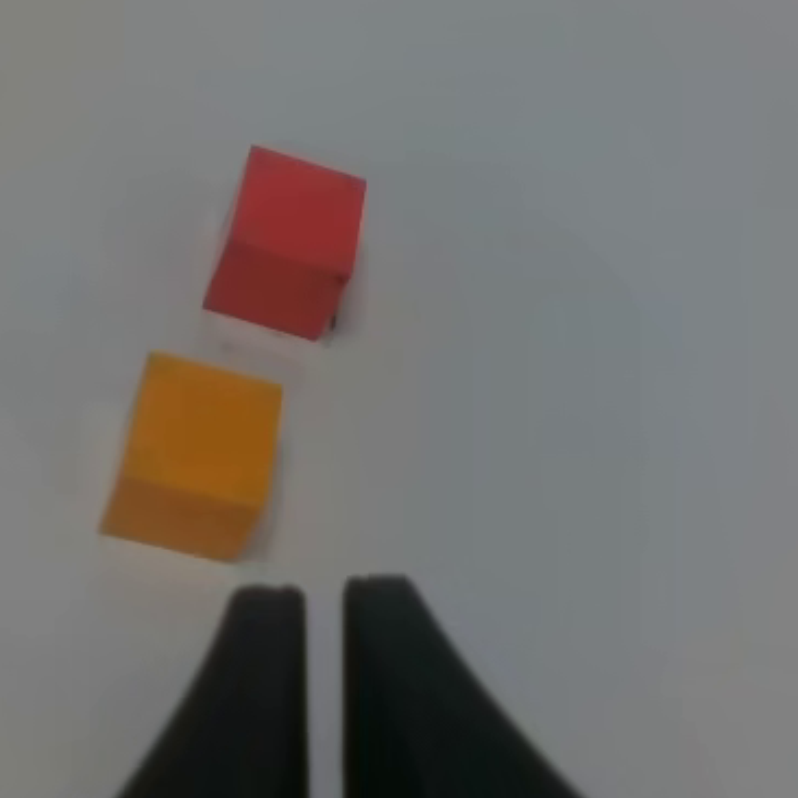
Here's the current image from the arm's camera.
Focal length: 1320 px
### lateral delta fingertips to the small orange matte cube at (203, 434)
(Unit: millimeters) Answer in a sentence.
The left-right offset of the small orange matte cube at (203, 434) with respect to the end effector is 13 millimeters to the left.

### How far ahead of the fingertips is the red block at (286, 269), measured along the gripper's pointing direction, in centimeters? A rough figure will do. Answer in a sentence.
The fingertips would draw even with the red block at (286, 269) after a forward move of 28 centimeters.

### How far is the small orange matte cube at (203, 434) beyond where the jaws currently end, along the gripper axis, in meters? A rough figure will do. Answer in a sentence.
The forward distance from the fingertips along the gripper's axis to the small orange matte cube at (203, 434) is 0.22 meters.

